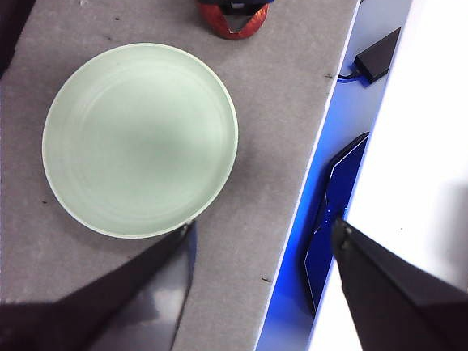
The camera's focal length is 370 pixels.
> Does reaching the apple at <254, 23> mean moving the hand left or right?
left
> How far vertically does the apple at <254, 23> sit from the gripper's forward line, in the gripper's own frame?
up by 69 mm
> Along the approach direction, how far must the gripper still advance to reach the apple at <254, 23>?
~277 mm
